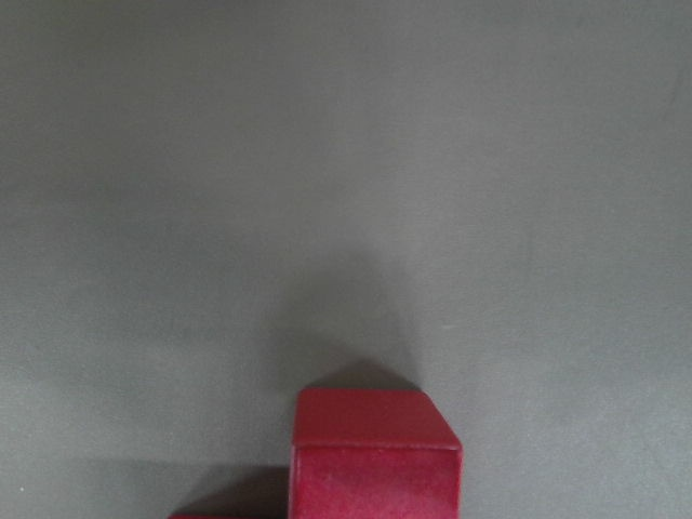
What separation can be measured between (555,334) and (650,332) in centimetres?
3.9

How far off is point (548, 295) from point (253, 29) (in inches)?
5.88

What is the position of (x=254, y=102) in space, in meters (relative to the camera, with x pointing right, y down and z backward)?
(-0.034, -0.059, -0.185)

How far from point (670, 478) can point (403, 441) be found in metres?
0.13

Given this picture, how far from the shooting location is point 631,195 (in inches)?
7.67

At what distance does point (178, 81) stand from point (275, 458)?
145 mm

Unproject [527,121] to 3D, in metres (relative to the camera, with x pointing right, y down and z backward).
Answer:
(0.069, -0.053, -0.191)

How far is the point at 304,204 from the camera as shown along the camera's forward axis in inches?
7.39

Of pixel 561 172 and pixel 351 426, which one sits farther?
pixel 561 172

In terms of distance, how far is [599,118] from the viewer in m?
0.19

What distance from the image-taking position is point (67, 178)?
0.18m

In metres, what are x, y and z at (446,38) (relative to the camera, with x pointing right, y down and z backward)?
(0.037, -0.084, -0.188)

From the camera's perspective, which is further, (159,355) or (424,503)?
(159,355)

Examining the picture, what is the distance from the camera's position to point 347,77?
186 mm

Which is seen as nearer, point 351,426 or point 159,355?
point 351,426

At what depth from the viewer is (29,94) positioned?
18.0 centimetres

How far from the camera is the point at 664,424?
20.1cm

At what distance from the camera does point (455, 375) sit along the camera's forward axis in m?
0.20

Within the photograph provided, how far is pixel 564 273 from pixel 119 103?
0.586ft

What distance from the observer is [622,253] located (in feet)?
0.64

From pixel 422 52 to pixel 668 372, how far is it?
158 millimetres
